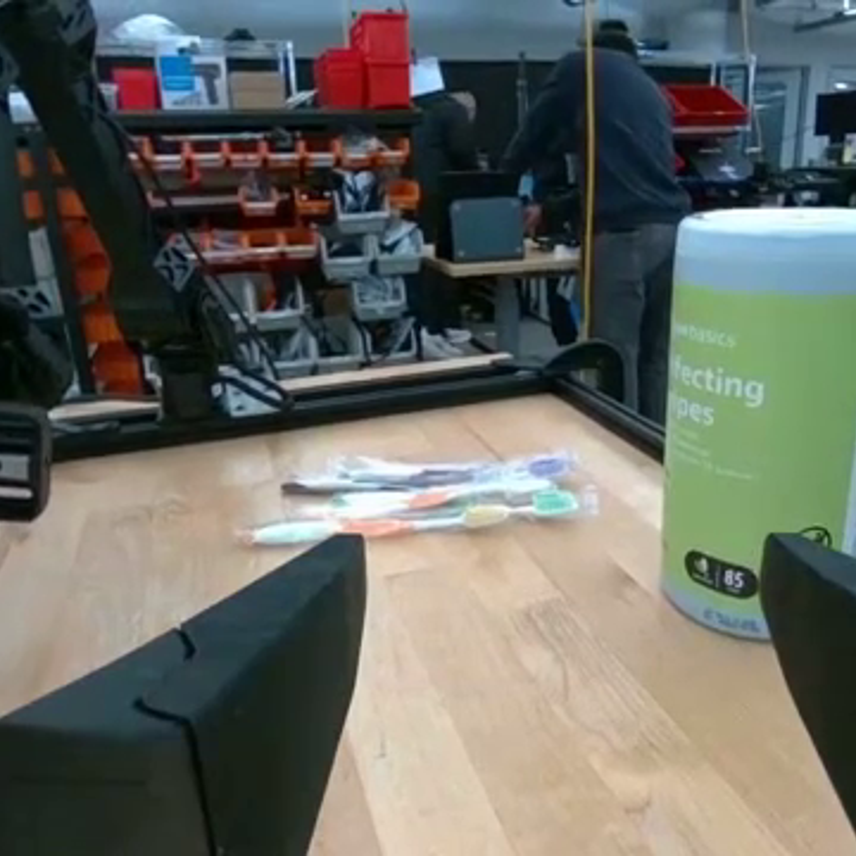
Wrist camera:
Tell the distance of the fingers tips to the green-and-white wipes canister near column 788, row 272. Report lengths in centimetres. Leave out the unit.

27.3

